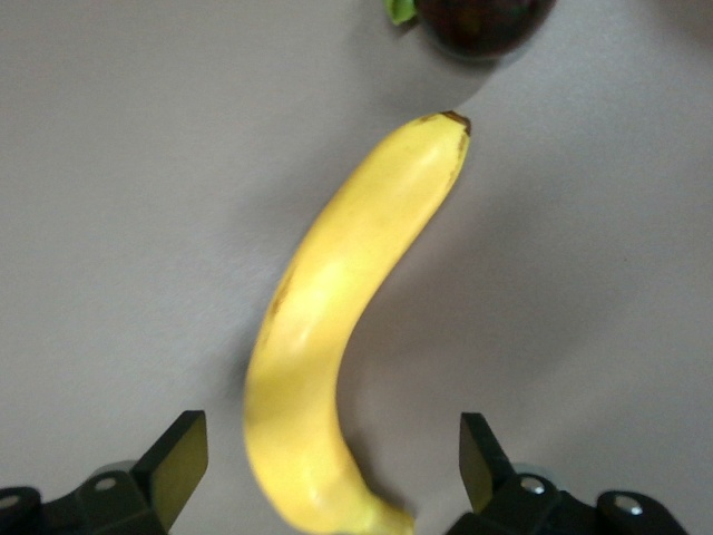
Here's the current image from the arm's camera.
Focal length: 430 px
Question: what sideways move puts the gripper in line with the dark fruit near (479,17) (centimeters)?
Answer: My estimate is 5.2 cm to the right.

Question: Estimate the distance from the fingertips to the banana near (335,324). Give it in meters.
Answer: The fingertips are 0.042 m from the banana near (335,324).

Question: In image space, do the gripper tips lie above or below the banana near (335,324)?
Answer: The gripper tips appear below the banana near (335,324) in the camera image.

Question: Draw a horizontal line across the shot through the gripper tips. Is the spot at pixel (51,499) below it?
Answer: Yes.

